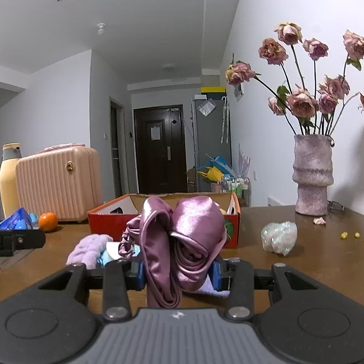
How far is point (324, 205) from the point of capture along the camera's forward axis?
20.50 inches

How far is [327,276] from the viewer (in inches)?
9.30

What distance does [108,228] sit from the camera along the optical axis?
1.390ft

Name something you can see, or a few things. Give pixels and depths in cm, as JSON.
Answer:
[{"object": "shiny crumpled wad", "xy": [279, 236], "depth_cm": 32.1}, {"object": "bunched purple satin cloth", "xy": [186, 237], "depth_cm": 10.7}]

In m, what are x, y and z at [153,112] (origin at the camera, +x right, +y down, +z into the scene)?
(-0.665, -1.669, 4.746)

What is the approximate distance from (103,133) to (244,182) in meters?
2.33

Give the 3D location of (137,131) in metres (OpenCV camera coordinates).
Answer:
(-1.051, -1.206, 4.827)

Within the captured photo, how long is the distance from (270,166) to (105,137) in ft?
8.78

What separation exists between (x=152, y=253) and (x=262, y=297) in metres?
0.20

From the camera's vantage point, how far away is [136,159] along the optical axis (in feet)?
16.14

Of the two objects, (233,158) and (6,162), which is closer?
(6,162)

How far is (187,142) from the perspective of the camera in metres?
4.83

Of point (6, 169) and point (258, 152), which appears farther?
point (258, 152)

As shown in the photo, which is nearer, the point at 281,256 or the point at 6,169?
the point at 281,256

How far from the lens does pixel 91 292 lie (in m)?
0.25

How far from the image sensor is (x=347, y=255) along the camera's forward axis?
0.932 ft

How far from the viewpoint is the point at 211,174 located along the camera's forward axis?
2.74 m

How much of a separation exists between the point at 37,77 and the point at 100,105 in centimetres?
134.0
